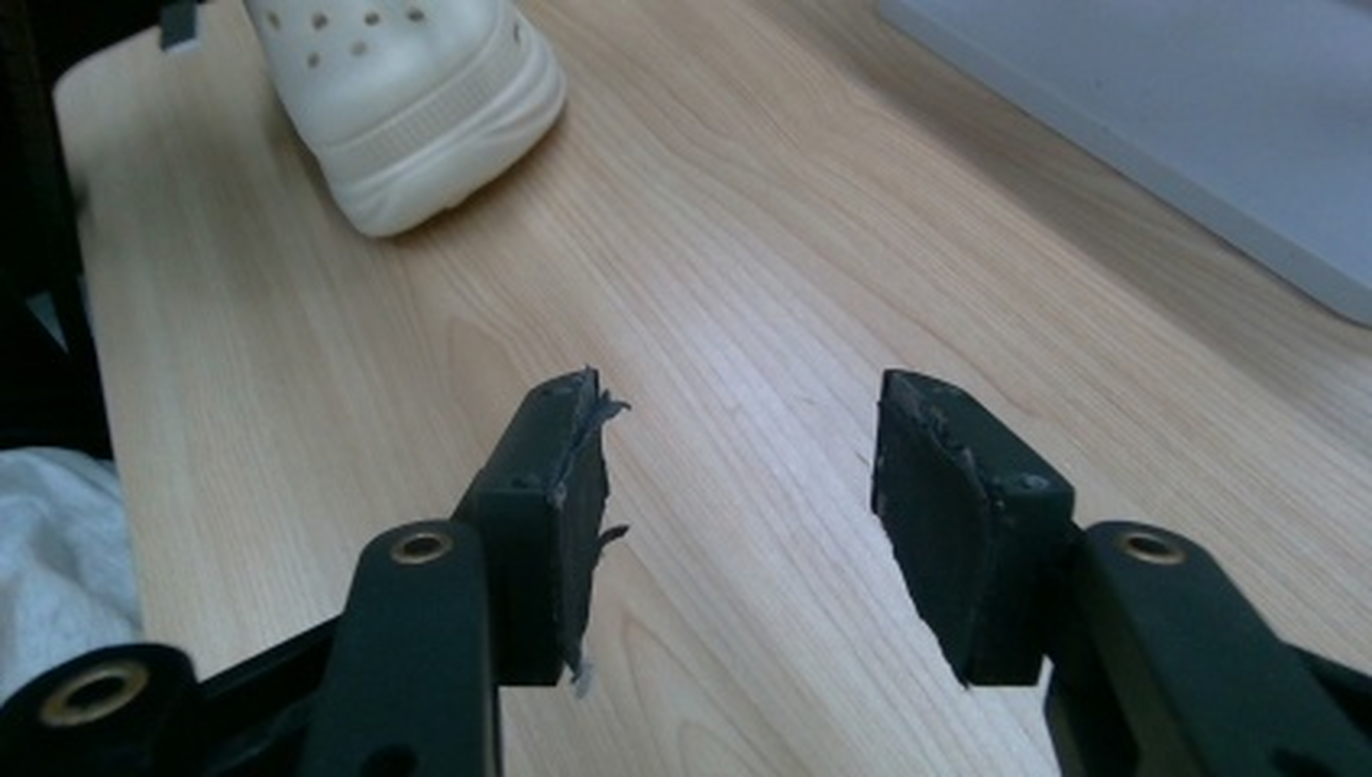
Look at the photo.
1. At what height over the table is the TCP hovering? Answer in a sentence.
The tips are 92mm up.
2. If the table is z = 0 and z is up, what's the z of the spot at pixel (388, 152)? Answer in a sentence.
It's 38mm up.
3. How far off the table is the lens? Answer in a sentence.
It's 192mm up.
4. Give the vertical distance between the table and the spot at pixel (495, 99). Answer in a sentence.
Its height is 34mm.
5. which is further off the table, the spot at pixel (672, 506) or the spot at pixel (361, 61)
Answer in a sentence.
It's the spot at pixel (361, 61).
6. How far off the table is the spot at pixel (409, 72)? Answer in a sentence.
It's 56mm up.
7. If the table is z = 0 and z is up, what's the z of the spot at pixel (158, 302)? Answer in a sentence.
It's 0mm up.
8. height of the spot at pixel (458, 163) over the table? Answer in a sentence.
It's 26mm up.
